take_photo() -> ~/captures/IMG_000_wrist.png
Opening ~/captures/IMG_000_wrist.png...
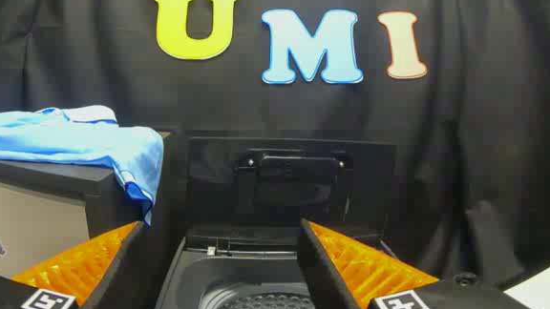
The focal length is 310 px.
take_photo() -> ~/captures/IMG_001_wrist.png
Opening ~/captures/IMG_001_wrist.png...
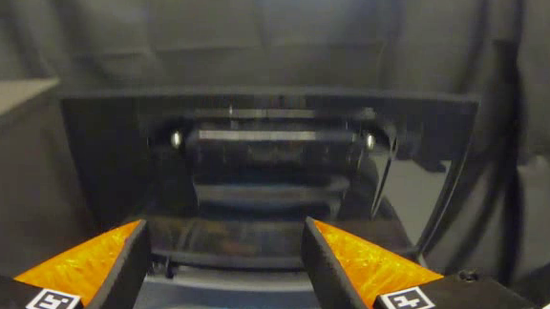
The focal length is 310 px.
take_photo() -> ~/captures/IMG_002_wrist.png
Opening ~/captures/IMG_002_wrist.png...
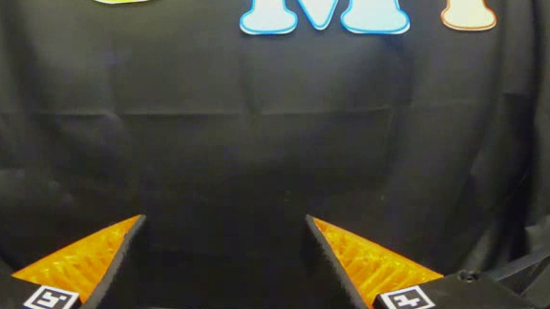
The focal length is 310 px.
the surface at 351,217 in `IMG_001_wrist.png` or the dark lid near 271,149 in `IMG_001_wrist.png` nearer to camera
the dark lid near 271,149 in `IMG_001_wrist.png`

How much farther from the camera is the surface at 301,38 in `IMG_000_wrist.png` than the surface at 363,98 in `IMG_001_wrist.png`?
78.4cm

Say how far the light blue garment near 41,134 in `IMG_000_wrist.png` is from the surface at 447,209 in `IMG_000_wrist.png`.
roughly 129.1cm

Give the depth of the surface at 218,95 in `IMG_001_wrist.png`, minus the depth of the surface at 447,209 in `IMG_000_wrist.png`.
-87.5cm

